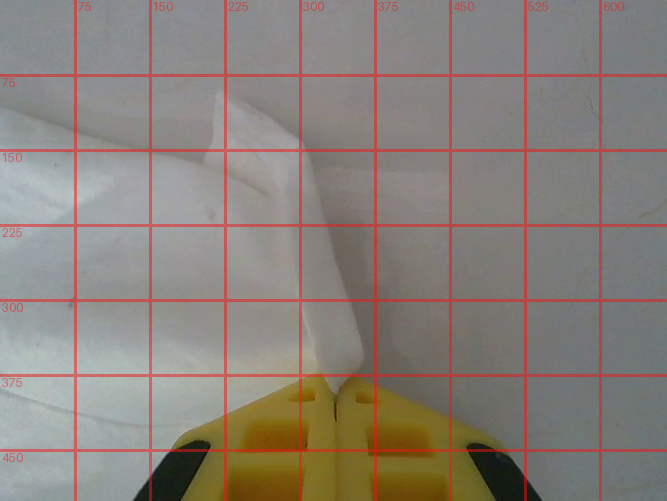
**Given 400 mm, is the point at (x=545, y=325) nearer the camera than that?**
Yes.

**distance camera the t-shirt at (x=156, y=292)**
Around 162 mm.

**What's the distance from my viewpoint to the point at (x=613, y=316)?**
Around 176 mm.

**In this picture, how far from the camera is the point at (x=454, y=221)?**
Around 175 mm.

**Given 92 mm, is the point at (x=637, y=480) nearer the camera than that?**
No.

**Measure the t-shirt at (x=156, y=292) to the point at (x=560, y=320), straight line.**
Around 170 mm.

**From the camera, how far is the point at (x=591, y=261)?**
Around 176 mm.

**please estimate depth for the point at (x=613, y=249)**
Around 176 mm.

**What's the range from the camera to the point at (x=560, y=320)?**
Around 176 mm.

